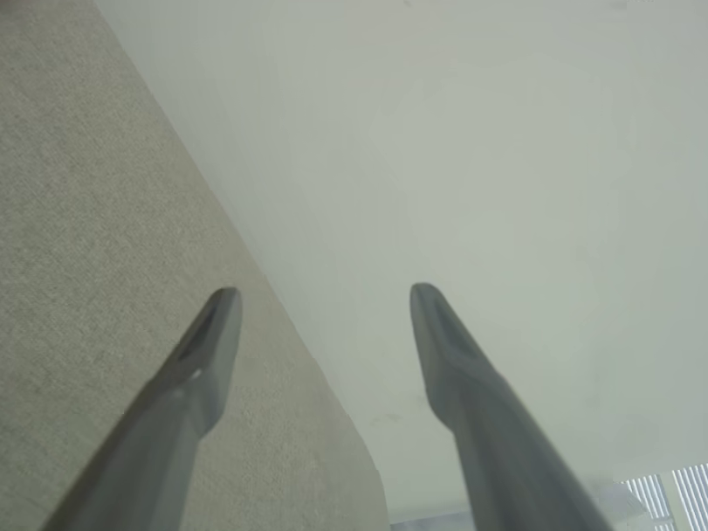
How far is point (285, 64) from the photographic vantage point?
0.517 meters

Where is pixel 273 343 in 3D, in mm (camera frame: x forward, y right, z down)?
(422, -81, 78)

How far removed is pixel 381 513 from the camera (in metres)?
0.628

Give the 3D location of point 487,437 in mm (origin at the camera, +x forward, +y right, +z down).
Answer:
(69, 22, 28)

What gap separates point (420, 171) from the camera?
0.612m

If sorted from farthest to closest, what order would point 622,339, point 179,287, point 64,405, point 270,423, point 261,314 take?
point 622,339, point 261,314, point 270,423, point 179,287, point 64,405

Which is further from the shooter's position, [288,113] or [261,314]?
[288,113]

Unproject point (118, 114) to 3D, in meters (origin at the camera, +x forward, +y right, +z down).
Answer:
(0.290, -0.165, -0.105)

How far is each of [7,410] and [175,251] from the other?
0.159 m

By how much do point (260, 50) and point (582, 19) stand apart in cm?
39.1

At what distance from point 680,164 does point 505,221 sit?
0.265 m

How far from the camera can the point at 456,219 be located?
26.12 inches

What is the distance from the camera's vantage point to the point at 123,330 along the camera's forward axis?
226 millimetres

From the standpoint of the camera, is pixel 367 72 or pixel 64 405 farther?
pixel 367 72

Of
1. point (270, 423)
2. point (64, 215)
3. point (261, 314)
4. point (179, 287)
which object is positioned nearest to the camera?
point (64, 215)

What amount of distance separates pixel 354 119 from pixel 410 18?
0.438ft

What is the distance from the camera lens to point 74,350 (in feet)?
0.631

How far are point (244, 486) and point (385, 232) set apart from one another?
444 millimetres

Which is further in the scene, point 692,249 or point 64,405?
point 692,249

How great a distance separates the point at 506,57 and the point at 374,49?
167 millimetres

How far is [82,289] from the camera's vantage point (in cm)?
20.8

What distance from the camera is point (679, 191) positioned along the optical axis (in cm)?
65.5

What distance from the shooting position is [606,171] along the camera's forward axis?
0.633 metres
